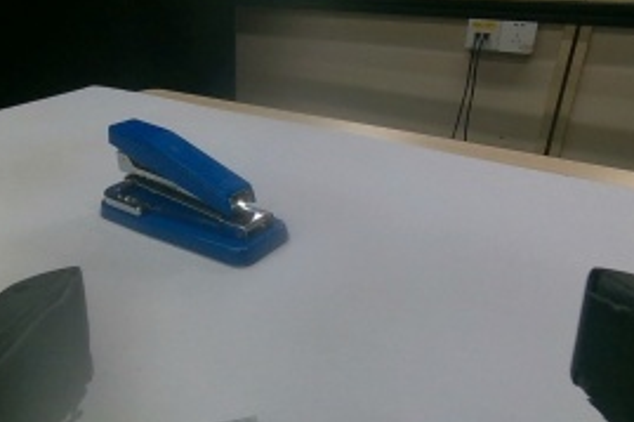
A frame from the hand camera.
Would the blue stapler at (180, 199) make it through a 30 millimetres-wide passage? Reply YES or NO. NO
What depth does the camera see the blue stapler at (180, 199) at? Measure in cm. about 32.3 centimetres
